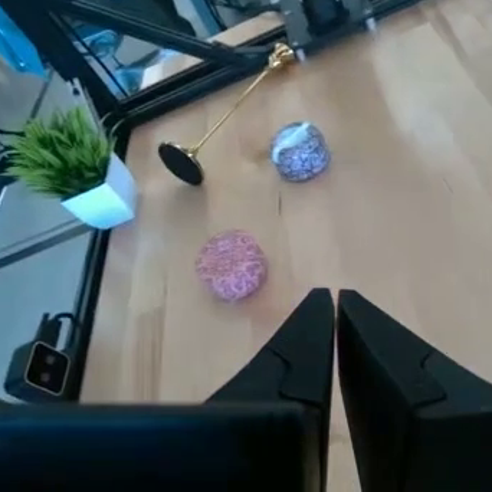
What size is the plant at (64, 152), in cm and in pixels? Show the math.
True size ≈ 10.0 cm
Endpoints: (38, 192), (87, 119)
Size in the image = √((87 − 38)² + (192 − 119)²) = 88 px
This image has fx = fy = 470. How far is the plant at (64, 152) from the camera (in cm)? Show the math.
Distance = focal length × true size / size in the image = 470 × 10.0 / 88 = 53.4 cm
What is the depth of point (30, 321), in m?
1.886
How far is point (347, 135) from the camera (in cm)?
53.2
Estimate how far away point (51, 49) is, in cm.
64.1
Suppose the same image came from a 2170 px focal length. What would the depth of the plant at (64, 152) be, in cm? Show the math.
Distance = focal length × true size / size in the image = 2170 × 10.0 / 88 = 246.6 cm
